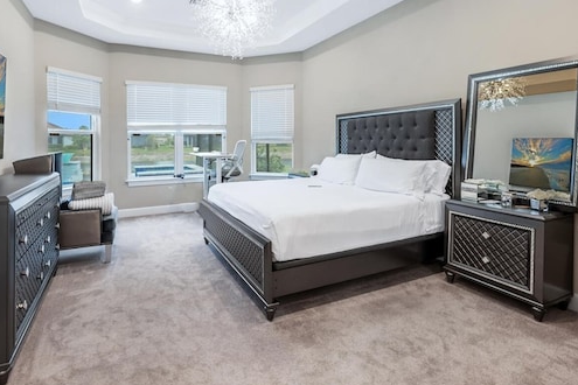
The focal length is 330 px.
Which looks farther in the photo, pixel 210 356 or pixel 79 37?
pixel 79 37

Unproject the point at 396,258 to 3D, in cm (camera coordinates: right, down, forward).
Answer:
(97, 60, 315)

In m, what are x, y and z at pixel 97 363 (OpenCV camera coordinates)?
(-1.13, 1.00, 1.91)

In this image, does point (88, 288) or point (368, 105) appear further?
point (368, 105)

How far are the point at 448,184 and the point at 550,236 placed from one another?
45.2 inches

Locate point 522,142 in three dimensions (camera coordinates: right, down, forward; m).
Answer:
(1.97, -0.43, 2.97)

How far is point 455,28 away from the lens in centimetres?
353

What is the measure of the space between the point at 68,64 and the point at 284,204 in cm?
400

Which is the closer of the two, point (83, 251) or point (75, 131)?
point (83, 251)

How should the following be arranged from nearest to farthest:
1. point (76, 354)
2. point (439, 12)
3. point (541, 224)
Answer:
point (76, 354) < point (541, 224) < point (439, 12)

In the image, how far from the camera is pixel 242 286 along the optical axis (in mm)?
3032

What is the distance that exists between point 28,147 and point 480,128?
4.91 metres

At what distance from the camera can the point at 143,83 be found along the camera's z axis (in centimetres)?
547

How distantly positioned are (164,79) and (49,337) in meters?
4.61

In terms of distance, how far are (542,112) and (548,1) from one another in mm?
899

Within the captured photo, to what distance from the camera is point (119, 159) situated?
17.9ft

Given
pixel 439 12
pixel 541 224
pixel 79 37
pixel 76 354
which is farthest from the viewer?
pixel 79 37

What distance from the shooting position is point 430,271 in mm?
3492

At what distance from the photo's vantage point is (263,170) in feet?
21.5

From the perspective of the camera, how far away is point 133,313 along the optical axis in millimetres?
2515

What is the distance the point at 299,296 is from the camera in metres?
2.84

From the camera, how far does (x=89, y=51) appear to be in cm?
485

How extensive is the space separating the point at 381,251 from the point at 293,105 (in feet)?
12.5
